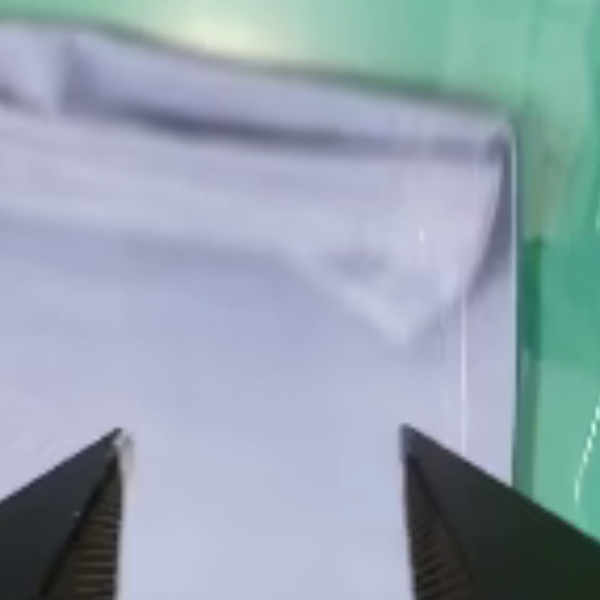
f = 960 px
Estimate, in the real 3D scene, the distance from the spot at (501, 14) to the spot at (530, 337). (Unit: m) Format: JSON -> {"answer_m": 0.083}
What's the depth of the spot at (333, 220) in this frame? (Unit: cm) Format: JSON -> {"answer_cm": 26.6}
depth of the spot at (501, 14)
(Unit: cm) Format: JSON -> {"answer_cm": 24.7}
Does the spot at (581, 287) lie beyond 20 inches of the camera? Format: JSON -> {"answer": false}
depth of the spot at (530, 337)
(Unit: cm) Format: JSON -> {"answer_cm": 25.9}
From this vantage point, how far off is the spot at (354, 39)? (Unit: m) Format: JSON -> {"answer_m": 0.256}
